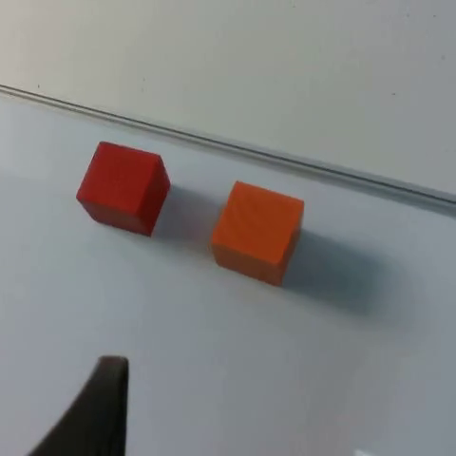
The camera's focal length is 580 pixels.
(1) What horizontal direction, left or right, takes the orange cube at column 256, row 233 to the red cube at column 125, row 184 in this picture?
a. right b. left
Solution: b
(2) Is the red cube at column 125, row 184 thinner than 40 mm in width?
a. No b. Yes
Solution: a
